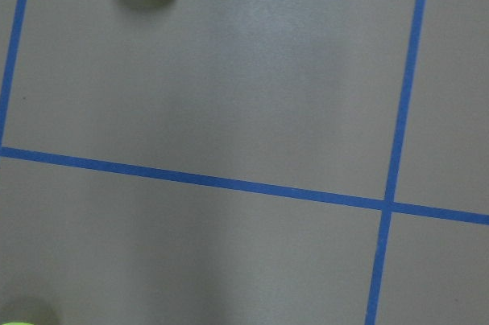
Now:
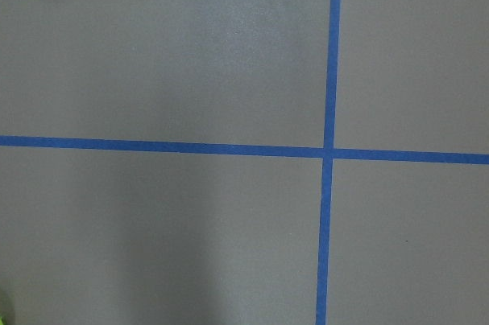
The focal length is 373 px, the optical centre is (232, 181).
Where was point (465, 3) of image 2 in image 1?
[487, 43]
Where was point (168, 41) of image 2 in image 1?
[197, 67]
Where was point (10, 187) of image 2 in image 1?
[34, 203]
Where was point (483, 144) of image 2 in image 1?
out of view
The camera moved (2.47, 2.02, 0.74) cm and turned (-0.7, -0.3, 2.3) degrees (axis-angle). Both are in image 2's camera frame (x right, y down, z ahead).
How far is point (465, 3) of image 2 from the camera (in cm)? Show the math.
Same point in image 1: (487, 43)
Lens distortion: small
Corrected for the turn = (487, 43) rotated by (0.7, 0.3, -2.3) degrees = (485, 27)
Disparity in y = 27 - 3 = 24 px
Pixels from centre = 27 - 181 = -154 px
Depth = (focal length * move down - pixels from centre * move ahead) / disparity = (373 * 2.02 - (-154) * 0.74) / 24 = (753.46 - (-113.96)) / 24 = 867.42 / 24 = 36.1 cm
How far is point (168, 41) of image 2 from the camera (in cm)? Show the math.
Same point in image 1: (197, 67)
Lens distortion: small
Corrected for the turn = (197, 67) rotated by (0.7, 0.3, -2.3) degrees = (194, 64)
Disparity in x = 194 - 168 = 26 px
Pixels from centre = 194 - 232 = -38 px
Depth = (focal length * move right - pixels from centre * move ahead) / disparity = (373 * 2.47 - (-38) * 0.74) / 26 = (921.31 - (-28.12)) / 26 = 949.43 / 26 = 36.5 cm
